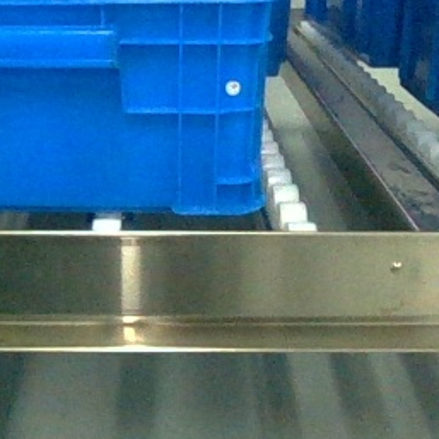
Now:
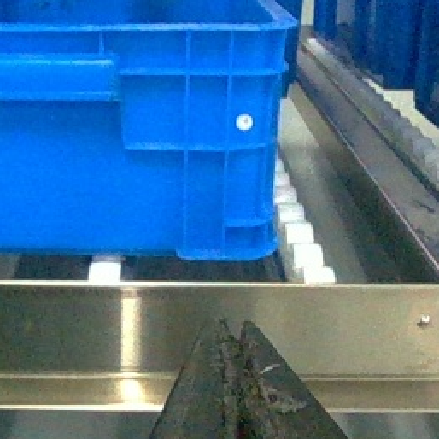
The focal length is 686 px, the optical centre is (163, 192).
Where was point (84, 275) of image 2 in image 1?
[87, 228]
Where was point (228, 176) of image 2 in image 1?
[218, 138]
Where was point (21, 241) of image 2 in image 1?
[30, 200]
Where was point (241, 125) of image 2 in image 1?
[230, 90]
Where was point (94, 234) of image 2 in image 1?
[97, 193]
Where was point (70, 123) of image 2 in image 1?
[74, 89]
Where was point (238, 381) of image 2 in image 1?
on the gripper
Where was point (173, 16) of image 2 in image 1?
out of view
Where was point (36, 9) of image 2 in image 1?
out of view
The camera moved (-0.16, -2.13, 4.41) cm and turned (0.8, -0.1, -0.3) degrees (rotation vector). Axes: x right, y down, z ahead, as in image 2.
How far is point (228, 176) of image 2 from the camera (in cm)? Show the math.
Match in image 1: (218, 138)
Lens distortion: small
Without the rotation = (218, 138) rotated by (-0.8, 0.1, 0.3) degrees = (219, 148)
Shift in y = 148 - 176 = -28 px
Pixels from centre = 148 - 192 = -44 px
Depth = (focal length × move down - pixels from centre × move ahead) / shift = (686 × (-2.13) - (-44) × 4.41) / (-28) = (-1461.18 - (-194.04)) / (-28) = -1267.14 / (-28) = 45.3 cm
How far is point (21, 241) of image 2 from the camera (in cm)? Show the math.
Match in image 1: (30, 200)
Lens distortion: small
Without the rotation = (30, 200) rotated by (-0.8, 0.1, 0.3) degrees = (31, 209)
Shift in y = 209 - 241 = -32 px
Pixels from centre = 209 - 192 = 17 px
Depth = (focal length × move down - pixels from centre × move ahead) / shift = (686 × (-2.13) - 17 × 4.41) / (-32) = (-1461.18 - 74.97) / (-32) = -1536.15 / (-32) = 48.0 cm
